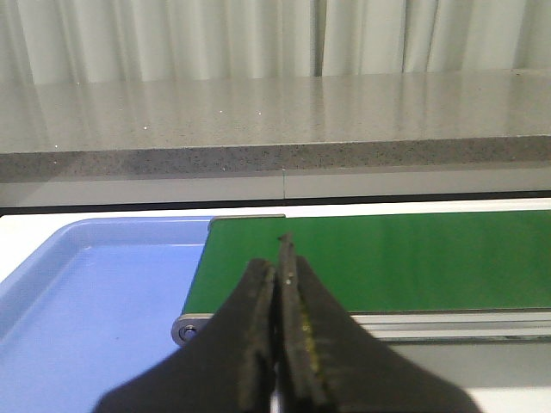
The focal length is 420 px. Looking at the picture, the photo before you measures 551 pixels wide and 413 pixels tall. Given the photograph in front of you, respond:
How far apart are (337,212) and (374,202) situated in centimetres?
7.2

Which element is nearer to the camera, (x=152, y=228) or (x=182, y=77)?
(x=152, y=228)

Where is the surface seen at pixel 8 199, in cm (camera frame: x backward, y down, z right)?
(-62.1, 1.7, -39.1)

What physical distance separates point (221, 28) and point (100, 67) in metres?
0.342

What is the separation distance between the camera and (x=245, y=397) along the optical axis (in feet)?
0.199

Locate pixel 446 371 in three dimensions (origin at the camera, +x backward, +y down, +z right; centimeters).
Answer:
(-33.0, 14.3, 13.2)

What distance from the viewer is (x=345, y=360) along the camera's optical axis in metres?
0.069

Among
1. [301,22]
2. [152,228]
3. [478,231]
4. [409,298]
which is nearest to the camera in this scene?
[409,298]

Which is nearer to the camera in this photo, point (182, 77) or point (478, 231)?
point (478, 231)

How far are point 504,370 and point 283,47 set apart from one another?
0.934m

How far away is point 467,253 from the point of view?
1.177 ft

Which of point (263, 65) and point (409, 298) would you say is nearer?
point (409, 298)

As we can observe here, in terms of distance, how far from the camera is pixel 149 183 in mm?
611

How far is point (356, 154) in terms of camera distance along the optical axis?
1.919ft

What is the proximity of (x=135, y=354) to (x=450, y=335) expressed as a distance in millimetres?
252

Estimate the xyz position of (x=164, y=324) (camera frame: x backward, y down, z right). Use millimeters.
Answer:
(-394, 127, -104)

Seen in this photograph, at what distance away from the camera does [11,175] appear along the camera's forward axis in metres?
0.605

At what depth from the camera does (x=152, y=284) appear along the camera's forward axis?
1.486ft

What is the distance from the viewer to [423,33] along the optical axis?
1.084 m

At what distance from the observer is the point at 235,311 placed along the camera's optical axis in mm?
87

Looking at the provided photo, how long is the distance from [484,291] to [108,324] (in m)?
0.324

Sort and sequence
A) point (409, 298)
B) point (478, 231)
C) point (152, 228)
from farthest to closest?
point (152, 228), point (478, 231), point (409, 298)

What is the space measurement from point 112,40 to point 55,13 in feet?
0.476
